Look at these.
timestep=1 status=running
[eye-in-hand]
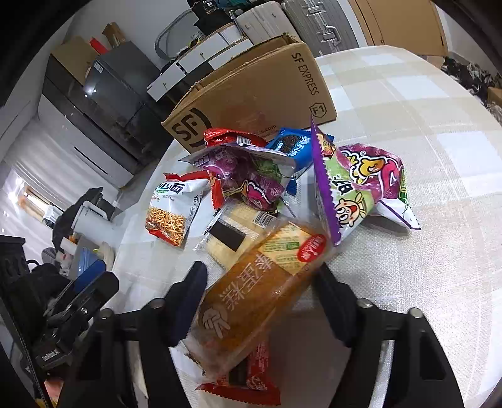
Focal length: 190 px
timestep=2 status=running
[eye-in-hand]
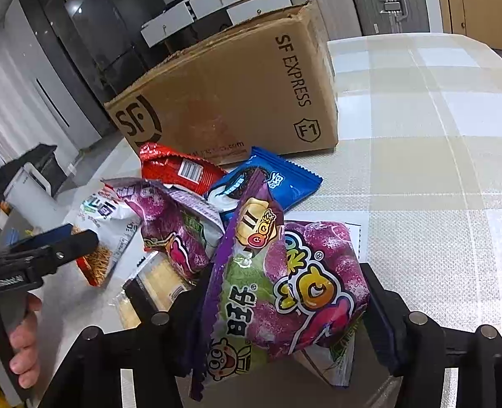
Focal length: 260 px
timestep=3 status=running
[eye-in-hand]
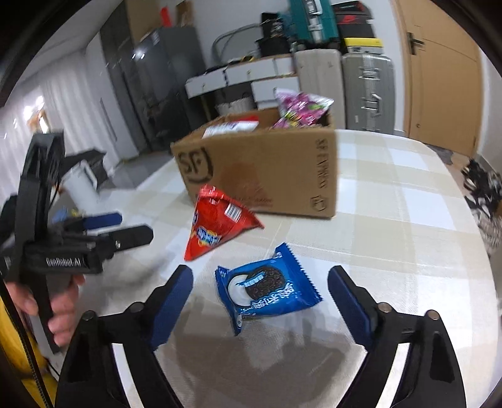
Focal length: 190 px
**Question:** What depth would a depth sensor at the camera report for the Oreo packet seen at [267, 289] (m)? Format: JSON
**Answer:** {"answer_m": 0.149}

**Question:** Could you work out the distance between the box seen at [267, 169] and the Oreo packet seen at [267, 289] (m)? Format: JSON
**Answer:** {"answer_m": 0.112}

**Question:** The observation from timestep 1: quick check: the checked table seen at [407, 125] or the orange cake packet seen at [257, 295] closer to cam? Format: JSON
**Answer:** {"answer": "orange cake packet"}

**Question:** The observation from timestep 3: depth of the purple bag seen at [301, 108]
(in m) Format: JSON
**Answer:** {"answer_m": 0.239}

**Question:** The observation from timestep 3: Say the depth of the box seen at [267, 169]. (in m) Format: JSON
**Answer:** {"answer_m": 0.188}

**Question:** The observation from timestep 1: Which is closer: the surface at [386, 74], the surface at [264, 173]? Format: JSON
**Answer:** {"answer": "surface at [264, 173]"}

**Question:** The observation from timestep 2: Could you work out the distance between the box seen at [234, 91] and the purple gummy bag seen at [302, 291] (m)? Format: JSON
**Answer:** {"answer_m": 0.132}

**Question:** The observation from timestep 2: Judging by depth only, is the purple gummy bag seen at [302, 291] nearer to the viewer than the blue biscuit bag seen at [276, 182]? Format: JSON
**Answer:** {"answer": true}

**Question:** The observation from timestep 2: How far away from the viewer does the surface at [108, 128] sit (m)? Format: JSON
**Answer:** {"answer_m": 2.253}

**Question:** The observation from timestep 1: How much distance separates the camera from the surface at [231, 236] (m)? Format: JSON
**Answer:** {"answer_m": 0.161}

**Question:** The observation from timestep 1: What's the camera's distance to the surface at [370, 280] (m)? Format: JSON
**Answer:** {"answer_m": 0.102}

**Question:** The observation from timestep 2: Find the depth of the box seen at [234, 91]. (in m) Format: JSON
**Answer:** {"answer_m": 0.161}

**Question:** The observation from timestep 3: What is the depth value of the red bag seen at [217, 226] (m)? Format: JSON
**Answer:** {"answer_m": 0.199}

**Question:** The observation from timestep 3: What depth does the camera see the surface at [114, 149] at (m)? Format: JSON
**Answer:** {"answer_m": 2.357}

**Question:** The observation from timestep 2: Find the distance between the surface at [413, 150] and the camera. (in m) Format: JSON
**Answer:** {"answer_m": 0.154}

